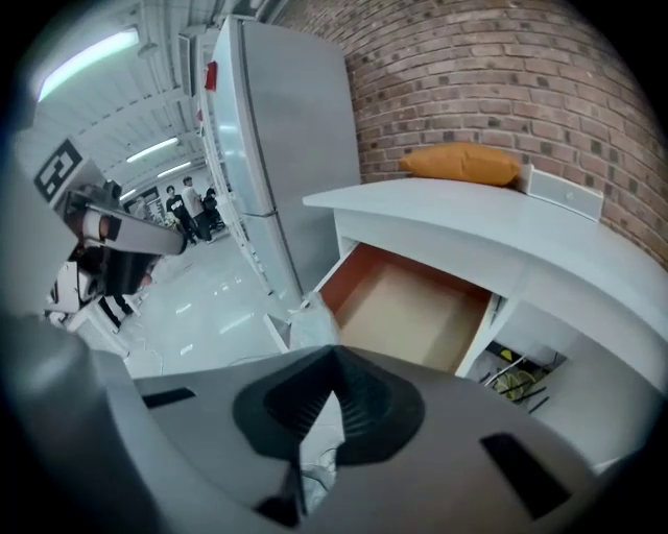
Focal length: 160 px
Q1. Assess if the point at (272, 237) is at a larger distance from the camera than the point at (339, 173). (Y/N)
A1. N.

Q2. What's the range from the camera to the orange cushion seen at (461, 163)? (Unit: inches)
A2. Approximately 13.3 inches.

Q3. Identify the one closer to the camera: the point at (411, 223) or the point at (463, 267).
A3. The point at (463, 267).

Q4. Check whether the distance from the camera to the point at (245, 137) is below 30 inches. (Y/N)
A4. Y.

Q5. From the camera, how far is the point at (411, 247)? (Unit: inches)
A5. Approximately 8.2 inches.

